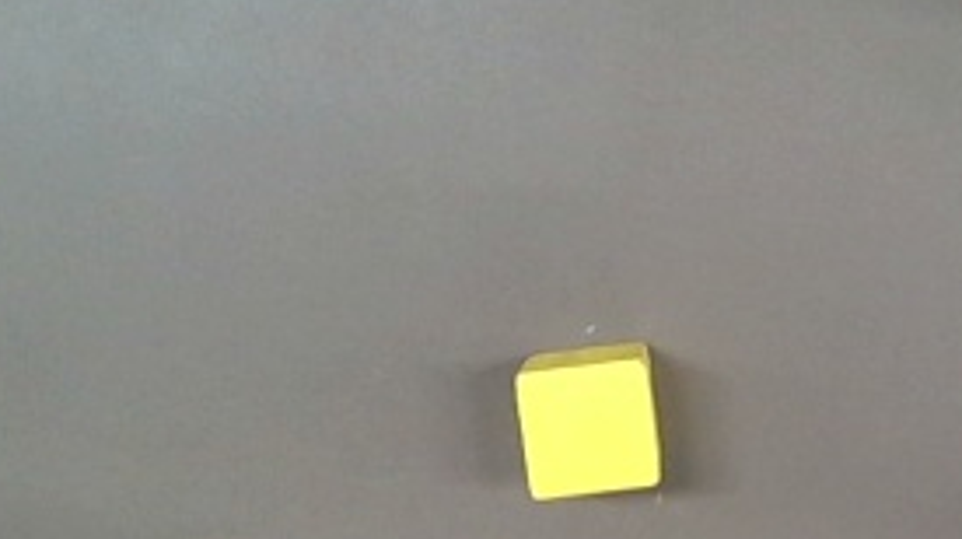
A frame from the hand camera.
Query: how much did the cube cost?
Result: i can't tell what it cost from a photo.
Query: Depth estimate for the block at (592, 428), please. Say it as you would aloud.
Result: fifty-one centimetres
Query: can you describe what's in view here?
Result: there's a single bright yellow cube with slightly rounded corners sitting on a plain grey surface. it's toward the bottom of the view, a bit right of the middle, with soft shadows on either side. apart from a couple of tiny pale specks near it, the rest of the surface is empty.
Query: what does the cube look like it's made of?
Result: probably painted wood
